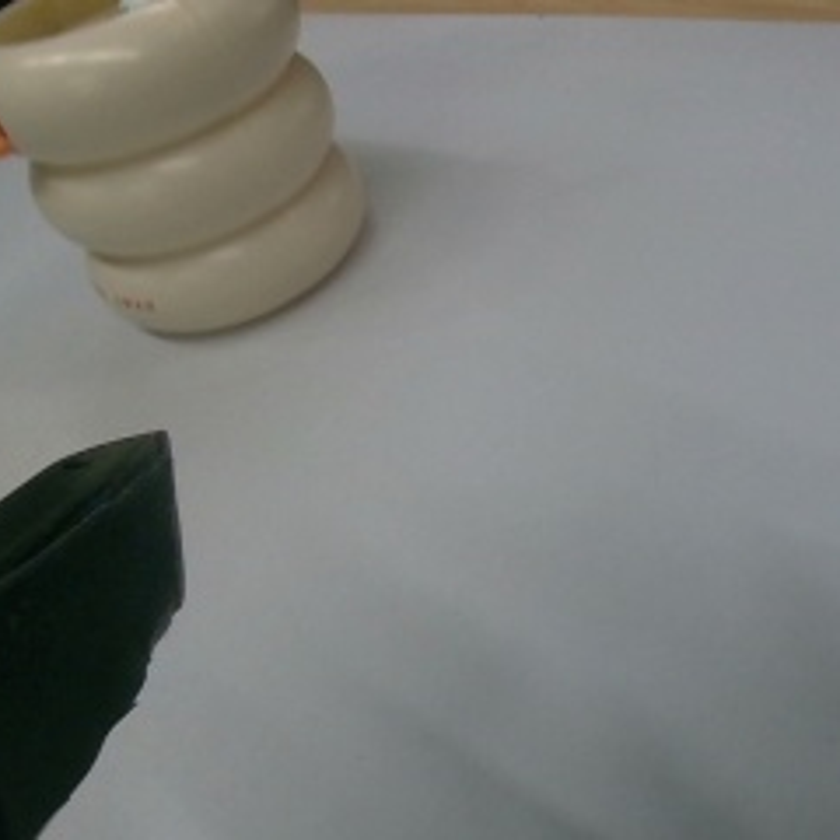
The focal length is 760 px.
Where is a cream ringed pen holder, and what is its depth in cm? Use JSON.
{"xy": [159, 103], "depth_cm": 20.3}
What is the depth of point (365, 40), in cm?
43.4
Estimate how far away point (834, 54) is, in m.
0.301
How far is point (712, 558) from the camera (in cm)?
16.2
